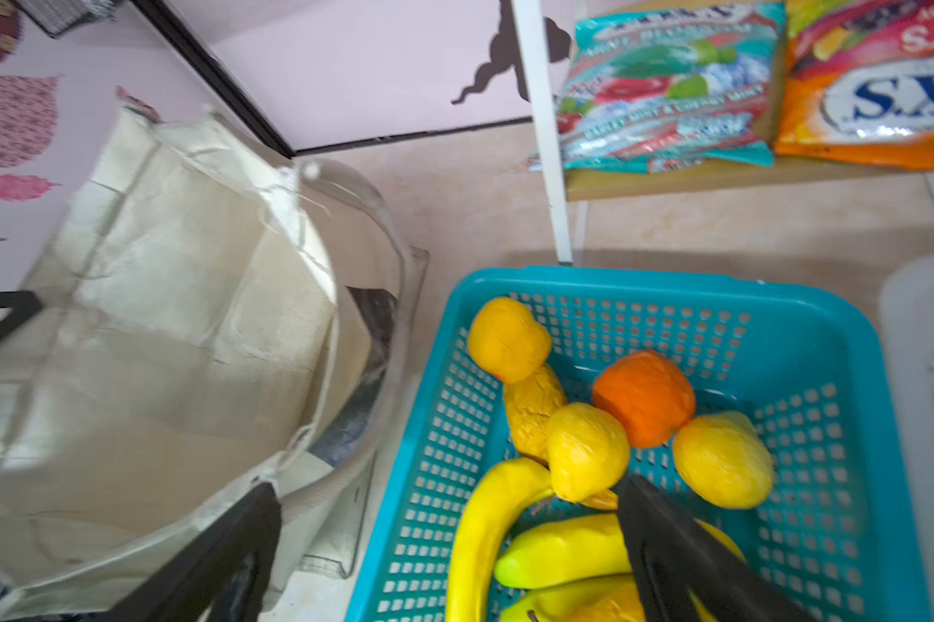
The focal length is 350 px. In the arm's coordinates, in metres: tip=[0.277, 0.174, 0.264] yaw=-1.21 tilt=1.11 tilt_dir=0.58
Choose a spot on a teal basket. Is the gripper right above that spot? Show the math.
Teal basket: pixel (774, 350)
Where the gripper would land: (560, 533)
Offset right in the picture ≈ 0.161 m
Offset up in the picture ≈ 0.092 m
Picture right, in the arm's axes = (cos(yaw), sin(yaw)) = (cos(-1.21), sin(-1.21)) = (0.353, -0.936)
Picture up, in the arm's axes = (-sin(yaw), cos(yaw)) = (0.936, 0.353)
Move = offset right · picture right + offset up · picture up = 0.161 · (0.353, -0.936) + 0.092 · (0.936, 0.353) = (0.143, -0.118) m
Target = tip + move = (0.277, 0.174) + (0.143, -0.118) = (0.420, 0.056) m
Distance to move = √(0.143² + (-0.118)²) = 0.185 m
Lined up (within 0.02 m)? 0.185 ≥ 0.02, so no
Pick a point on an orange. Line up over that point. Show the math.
Orange: pixel (642, 389)
Where the gripper would land: (560, 533)
Offset right in the picture ≈ 0.077 m
Offset up in the picture ≈ 0.079 m
Picture right, in the arm's axes = (cos(yaw), sin(yaw)) = (cos(-1.21), sin(-1.21)) = (0.353, -0.936)
Picture up, in the arm's axes = (-sin(yaw), cos(yaw)) = (0.936, 0.353)
Move = offset right · picture right + offset up · picture up = 0.077 · (0.353, -0.936) + 0.079 · (0.936, 0.353) = (0.101, -0.044) m
Target = tip + move = (0.277, 0.174) + (0.101, -0.044) = (0.378, 0.130) m
Distance to move = √(0.101² + (-0.044)²) = 0.110 m
Lined up already (within 0.02 m)? 0.110 ≥ 0.02, so no
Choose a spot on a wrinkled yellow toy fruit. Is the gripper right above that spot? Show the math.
Wrinkled yellow toy fruit: pixel (506, 340)
Where the gripper would land: (560, 533)
Offset right in the picture ≈ -0.010 m
Offset up in the picture ≈ 0.116 m
Picture right, in the arm's axes = (cos(yaw), sin(yaw)) = (cos(-1.21), sin(-1.21)) = (0.353, -0.936)
Picture up, in the arm's axes = (-sin(yaw), cos(yaw)) = (0.936, 0.353)
Move = offset right · picture right + offset up · picture up = -0.010 · (0.353, -0.936) + 0.116 · (0.936, 0.353) = (0.105, 0.050) m
Target = tip + move = (0.277, 0.174) + (0.105, 0.050) = (0.382, 0.224) m
Distance to move = √(0.105² + 0.050²) = 0.116 m
Lined up (within 0.02 m)? 0.116 ≥ 0.02, so no
